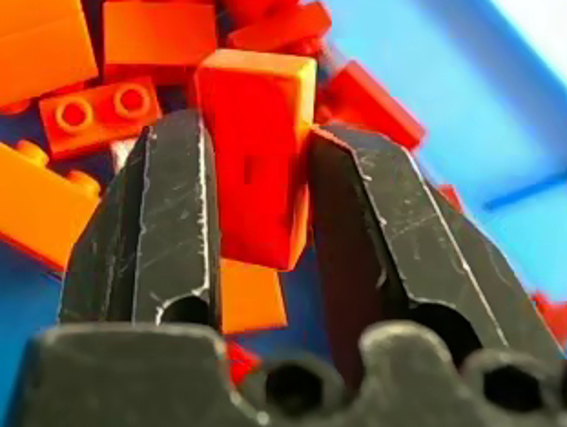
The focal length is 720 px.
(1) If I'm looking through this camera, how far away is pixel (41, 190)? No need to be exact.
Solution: About 17 centimetres from the camera.
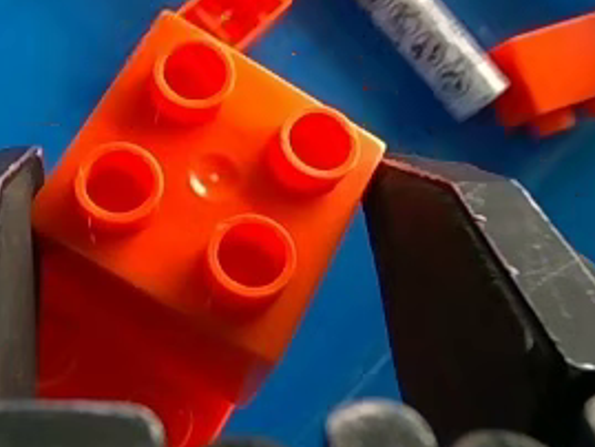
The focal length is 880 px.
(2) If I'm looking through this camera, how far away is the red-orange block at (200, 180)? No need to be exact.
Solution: About 10 centimetres from the camera.
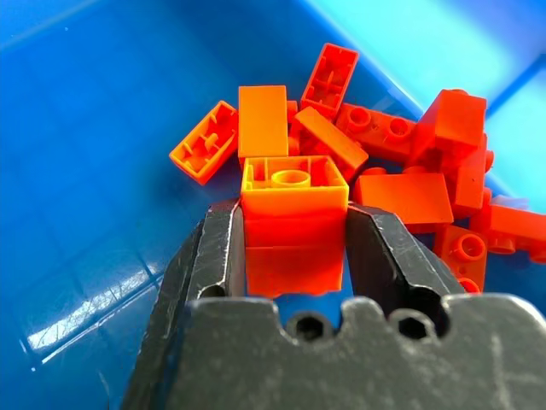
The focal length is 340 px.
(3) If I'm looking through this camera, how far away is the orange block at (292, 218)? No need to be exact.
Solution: About 10 centimetres from the camera.
